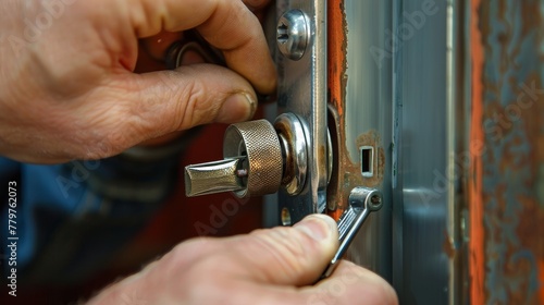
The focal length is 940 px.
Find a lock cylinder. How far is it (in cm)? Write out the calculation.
Pixel: (255, 160)
Edges: (185, 185), (306, 142)
Size in the image = √((306 - 185)² + (185 - 142)²) = 128 px
Actual size ≈ 5.3 cm
Distance from the camera = focal length · actual size / size in the image = 940 · 5.3 / 128 = 38.9 cm
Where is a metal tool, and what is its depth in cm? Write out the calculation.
Pixel: (354, 220)
Edges: (323, 278), (371, 188)
Size in the image = √((371 - 323)² + (278 - 188)²) = 102 px
Actual size ≈ 3.9 cm
Distance from the camera = focal length · actual size / size in the image = 940 · 3.9 / 102 = 35.9 cm
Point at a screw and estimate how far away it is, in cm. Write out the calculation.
Pixel: (293, 34)
Edges: (292, 59), (293, 10)
Size in the image = √((293 - 292)² + (59 - 10)²) = 49 px
Actual size ≈ 2.0 cm
Distance from the camera = focal length · actual size / size in the image = 940 · 2.0 / 49 = 38.4 cm
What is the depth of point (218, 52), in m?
0.436
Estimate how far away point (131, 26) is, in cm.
39.4
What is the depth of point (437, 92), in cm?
34.4
